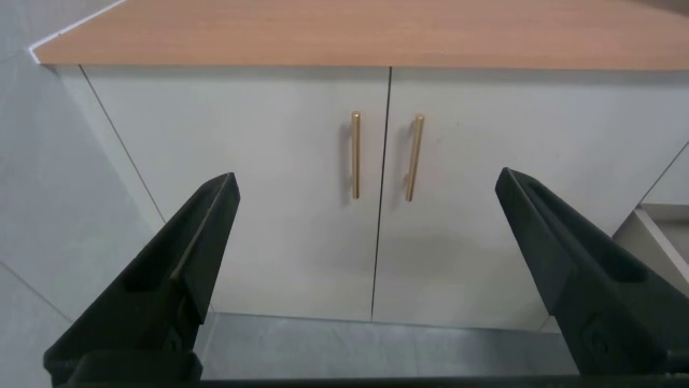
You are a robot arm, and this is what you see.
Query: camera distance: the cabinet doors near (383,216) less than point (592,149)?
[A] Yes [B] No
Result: [B]
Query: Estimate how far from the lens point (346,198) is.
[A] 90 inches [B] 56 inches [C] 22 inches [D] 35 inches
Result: [C]
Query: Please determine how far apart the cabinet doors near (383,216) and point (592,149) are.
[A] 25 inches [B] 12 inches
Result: [B]
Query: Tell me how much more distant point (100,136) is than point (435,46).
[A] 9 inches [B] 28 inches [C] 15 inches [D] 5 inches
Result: [D]
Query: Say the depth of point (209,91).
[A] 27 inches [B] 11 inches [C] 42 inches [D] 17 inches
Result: [D]
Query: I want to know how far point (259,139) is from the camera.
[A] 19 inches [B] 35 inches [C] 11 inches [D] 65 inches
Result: [A]
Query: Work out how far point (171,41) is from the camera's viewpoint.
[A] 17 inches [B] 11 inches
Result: [A]
